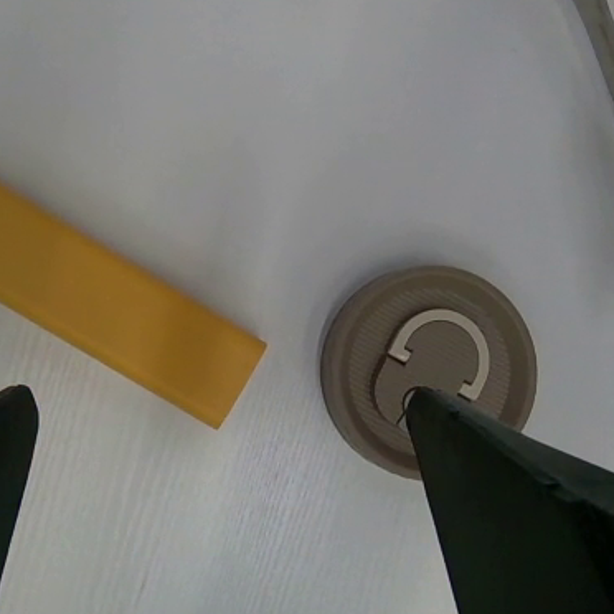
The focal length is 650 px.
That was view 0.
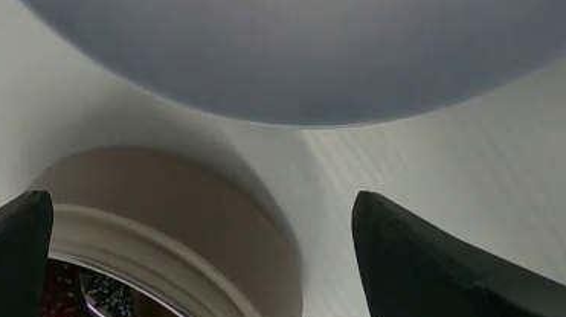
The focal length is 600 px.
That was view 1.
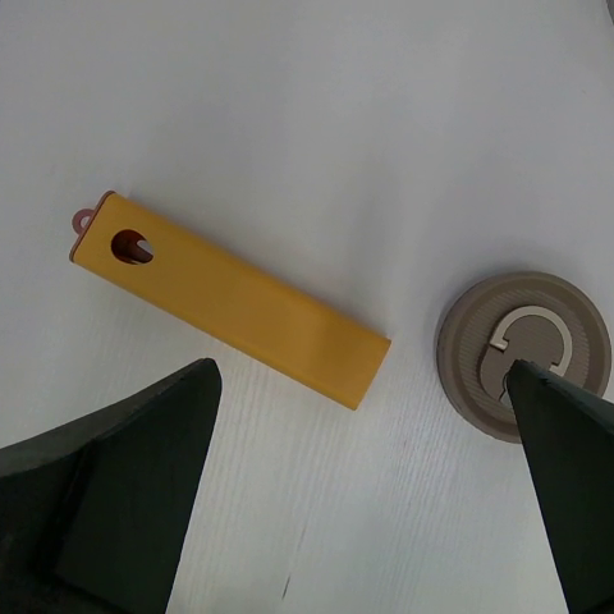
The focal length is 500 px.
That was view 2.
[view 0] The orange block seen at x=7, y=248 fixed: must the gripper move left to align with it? Yep.
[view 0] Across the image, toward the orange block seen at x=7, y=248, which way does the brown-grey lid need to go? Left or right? Left.
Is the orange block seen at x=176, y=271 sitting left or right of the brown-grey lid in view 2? Left.
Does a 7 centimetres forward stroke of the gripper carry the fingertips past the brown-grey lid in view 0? Nope.
